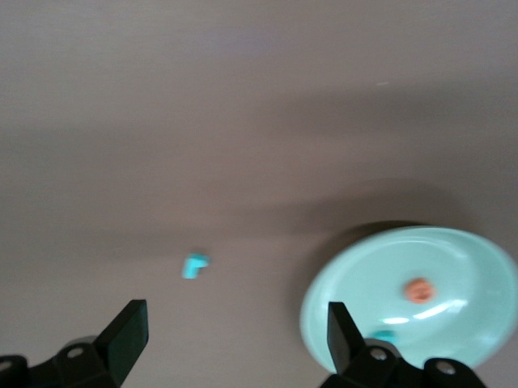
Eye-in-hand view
Relative to the claw's center line in the wrist camera, how far up or down is the blue plate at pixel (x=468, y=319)? No need to be exact.

8 cm down.

Is the blue plate located on the left relative to the gripper in this image? Yes or no?

No.

Along the direction of approach, how far does the blue plate lie ahead of the tips? No need to be exact.

14 cm.

